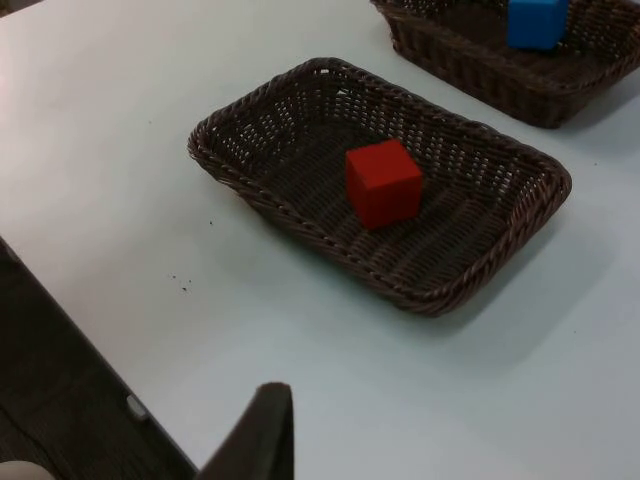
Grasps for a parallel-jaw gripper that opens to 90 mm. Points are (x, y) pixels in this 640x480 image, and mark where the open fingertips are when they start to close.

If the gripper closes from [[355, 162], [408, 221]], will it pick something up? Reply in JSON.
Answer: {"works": true}

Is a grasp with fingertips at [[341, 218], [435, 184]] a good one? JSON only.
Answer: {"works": true}

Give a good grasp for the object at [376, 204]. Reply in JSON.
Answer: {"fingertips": [[335, 204], [428, 176]]}

